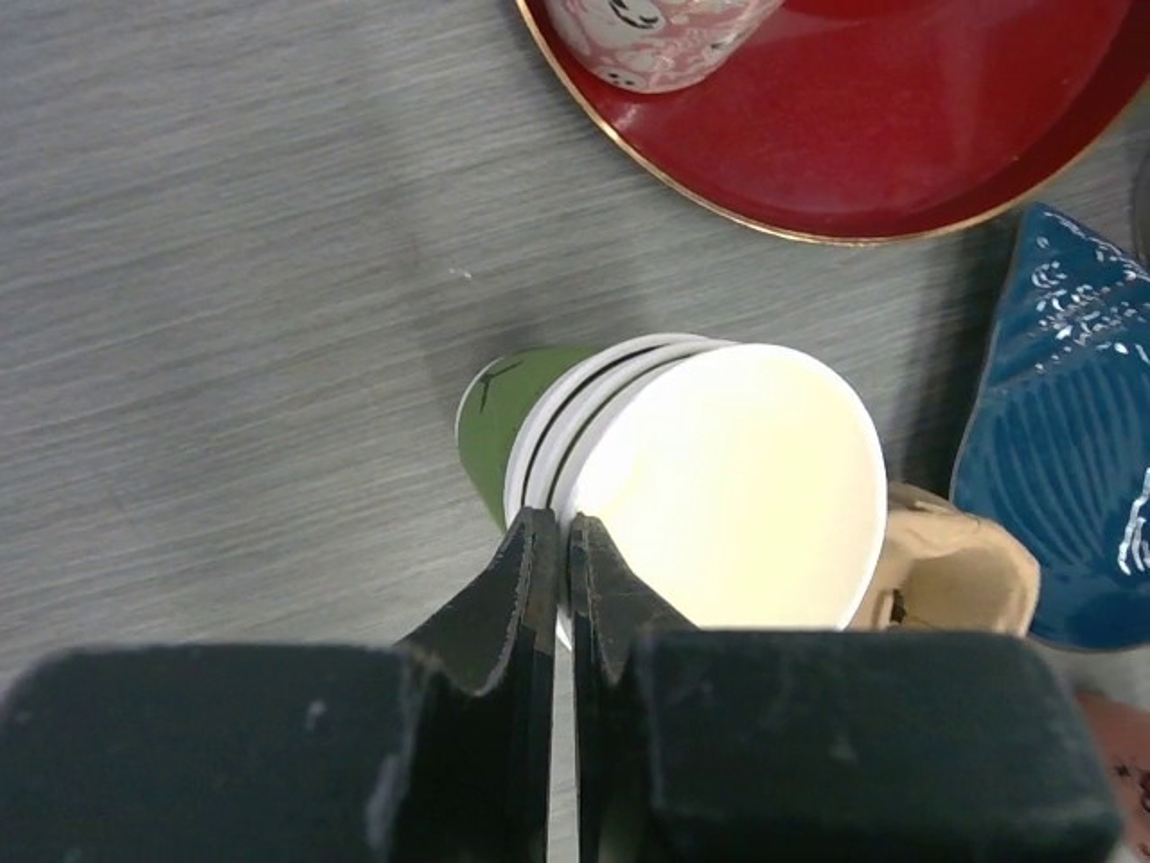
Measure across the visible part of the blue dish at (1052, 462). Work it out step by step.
Actual span ≈ 19.5 cm
Edges: (1050, 209), (1050, 642)
Span in pixels = 642 - 209 = 433 px
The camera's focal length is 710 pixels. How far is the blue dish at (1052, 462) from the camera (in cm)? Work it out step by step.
Distance = focal length * actual span / span in pixels = 710 * 19.5 / 433 = 32.0 cm
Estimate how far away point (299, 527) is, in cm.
30.4
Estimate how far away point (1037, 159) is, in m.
0.30
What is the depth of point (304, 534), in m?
0.30
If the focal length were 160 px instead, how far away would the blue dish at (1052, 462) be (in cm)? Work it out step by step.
Distance = focal length * actual span / span in pixels = 160 * 19.5 / 433 = 7.2 cm
